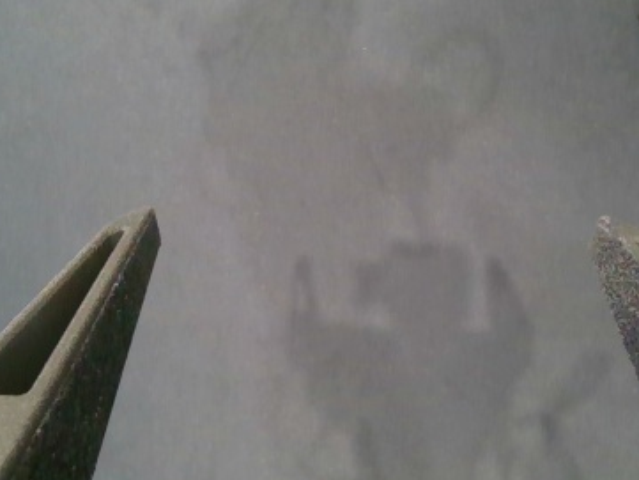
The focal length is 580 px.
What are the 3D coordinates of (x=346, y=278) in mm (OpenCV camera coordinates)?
(15, 22, 318)

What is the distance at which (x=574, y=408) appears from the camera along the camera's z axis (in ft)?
0.990

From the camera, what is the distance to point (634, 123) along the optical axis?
293mm

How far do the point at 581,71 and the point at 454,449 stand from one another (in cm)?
21.2

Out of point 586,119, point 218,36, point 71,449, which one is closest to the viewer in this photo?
point 71,449

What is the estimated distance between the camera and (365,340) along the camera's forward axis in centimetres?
31.7

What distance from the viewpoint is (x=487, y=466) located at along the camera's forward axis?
30.9 cm

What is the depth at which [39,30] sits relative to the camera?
13.22 inches

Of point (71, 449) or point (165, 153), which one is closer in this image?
point (71, 449)

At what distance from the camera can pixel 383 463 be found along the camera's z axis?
317 millimetres

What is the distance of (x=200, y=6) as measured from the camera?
32.3 centimetres

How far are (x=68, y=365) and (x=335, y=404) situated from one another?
0.835 ft

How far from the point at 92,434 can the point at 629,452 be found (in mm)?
300

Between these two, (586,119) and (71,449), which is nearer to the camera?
(71,449)

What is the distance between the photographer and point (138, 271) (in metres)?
0.111

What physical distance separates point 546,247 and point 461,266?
0.149ft

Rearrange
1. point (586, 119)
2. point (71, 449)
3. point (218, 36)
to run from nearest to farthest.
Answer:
point (71, 449), point (586, 119), point (218, 36)

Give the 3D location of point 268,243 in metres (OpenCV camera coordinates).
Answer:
(-0.029, 0.002, 0.323)

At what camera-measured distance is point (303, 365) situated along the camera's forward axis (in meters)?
0.322

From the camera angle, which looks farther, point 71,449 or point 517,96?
point 517,96

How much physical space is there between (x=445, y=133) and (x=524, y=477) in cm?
19.1

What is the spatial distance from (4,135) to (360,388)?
254 mm

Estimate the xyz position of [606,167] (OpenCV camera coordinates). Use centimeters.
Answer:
(14.9, -3.8, 29.5)
